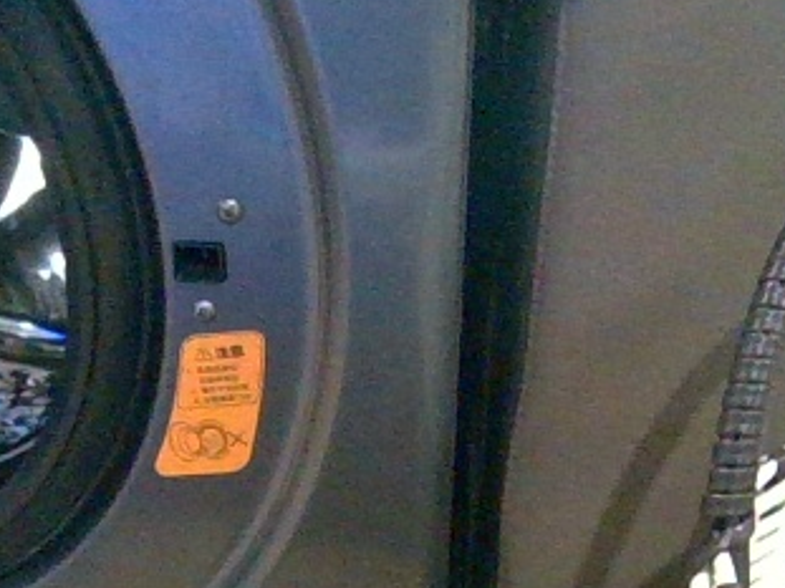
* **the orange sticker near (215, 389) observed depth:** 36.9 centimeters
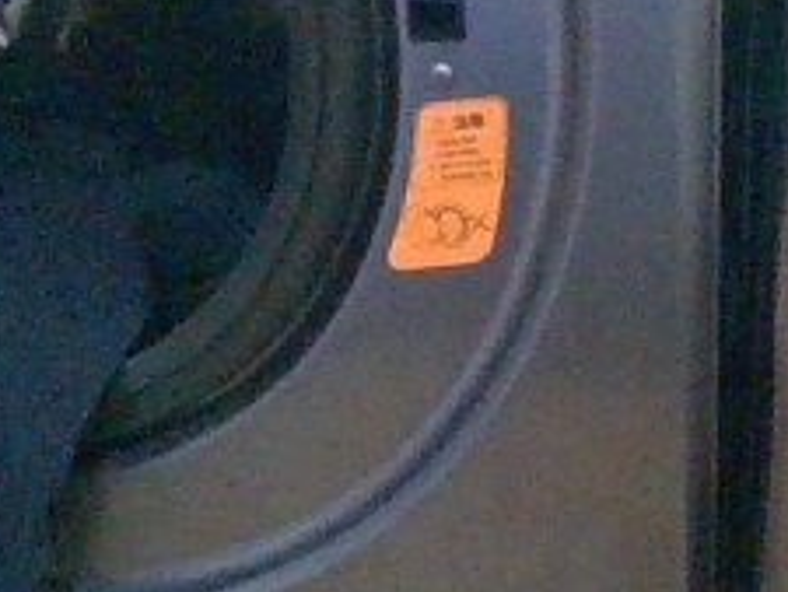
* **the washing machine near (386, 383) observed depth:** 47.3 centimeters
